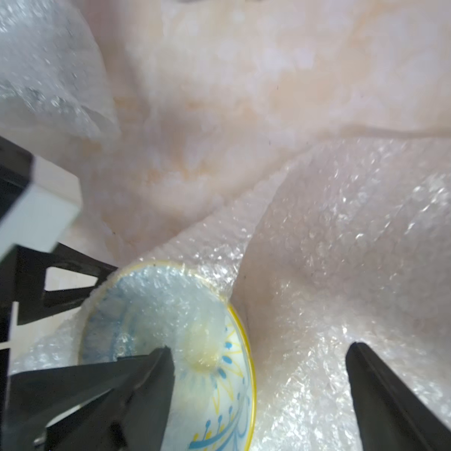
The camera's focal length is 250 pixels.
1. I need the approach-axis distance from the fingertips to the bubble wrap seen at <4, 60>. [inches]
7.2
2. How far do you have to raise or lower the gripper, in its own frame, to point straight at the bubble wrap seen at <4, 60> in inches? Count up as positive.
4.1
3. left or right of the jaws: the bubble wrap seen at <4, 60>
left
